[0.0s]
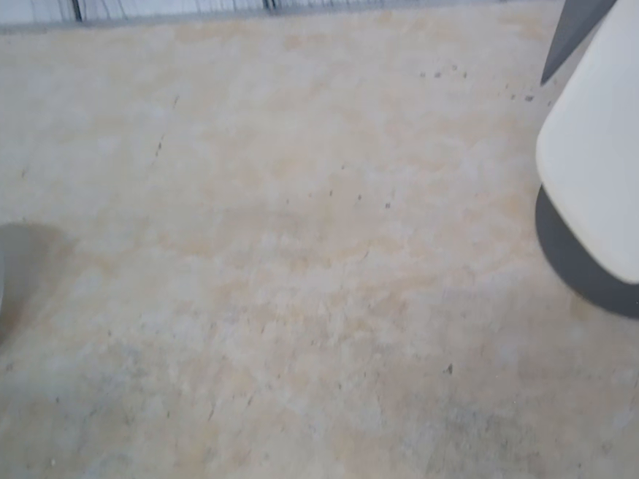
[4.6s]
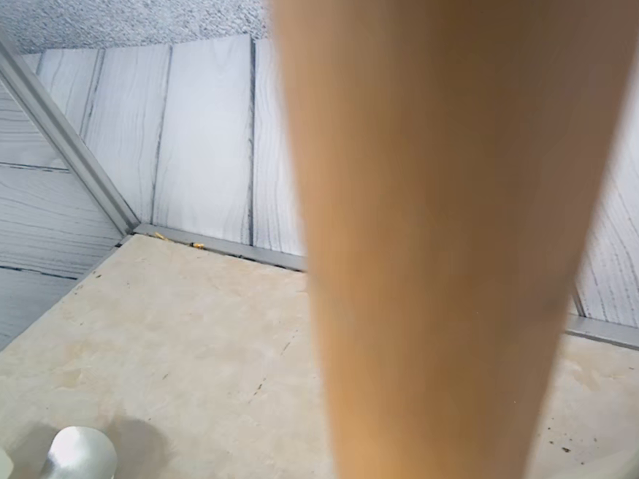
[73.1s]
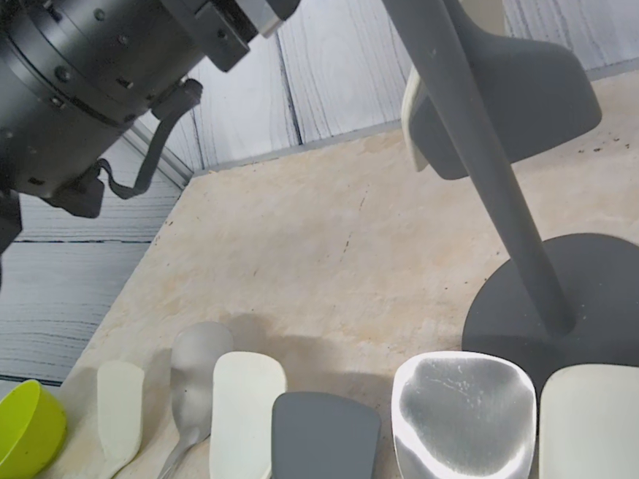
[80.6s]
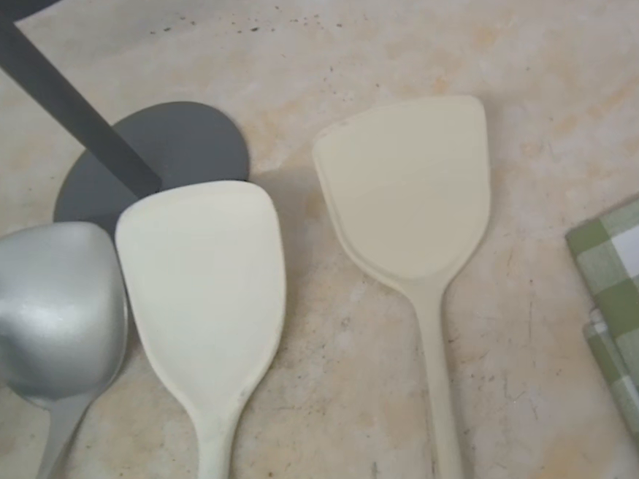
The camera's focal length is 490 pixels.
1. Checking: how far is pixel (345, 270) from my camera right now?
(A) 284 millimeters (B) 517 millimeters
A
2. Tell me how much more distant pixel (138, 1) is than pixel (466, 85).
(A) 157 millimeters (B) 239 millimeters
A
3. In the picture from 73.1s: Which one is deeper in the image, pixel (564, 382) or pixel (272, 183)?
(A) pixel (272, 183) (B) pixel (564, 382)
A
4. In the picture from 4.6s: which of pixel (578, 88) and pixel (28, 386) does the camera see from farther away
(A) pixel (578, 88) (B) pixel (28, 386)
B
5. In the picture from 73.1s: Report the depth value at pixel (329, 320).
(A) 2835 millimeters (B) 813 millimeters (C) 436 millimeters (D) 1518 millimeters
C
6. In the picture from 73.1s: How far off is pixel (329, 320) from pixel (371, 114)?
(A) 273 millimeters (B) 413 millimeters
A
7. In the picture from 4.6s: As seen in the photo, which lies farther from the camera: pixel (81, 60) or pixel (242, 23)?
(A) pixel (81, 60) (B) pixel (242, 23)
A
